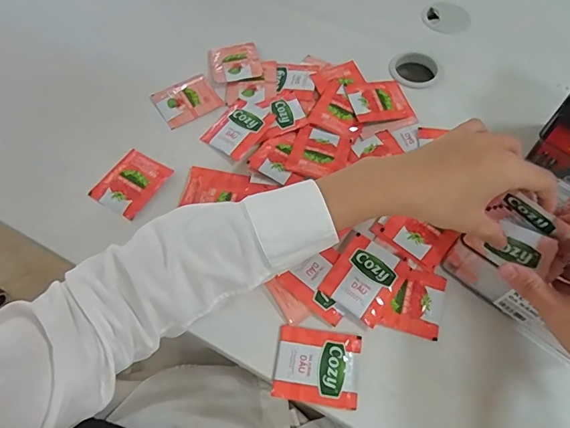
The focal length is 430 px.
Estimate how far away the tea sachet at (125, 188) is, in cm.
49.2
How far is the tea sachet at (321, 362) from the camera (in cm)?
39.4
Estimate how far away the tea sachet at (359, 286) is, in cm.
42.7
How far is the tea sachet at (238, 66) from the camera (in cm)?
57.4
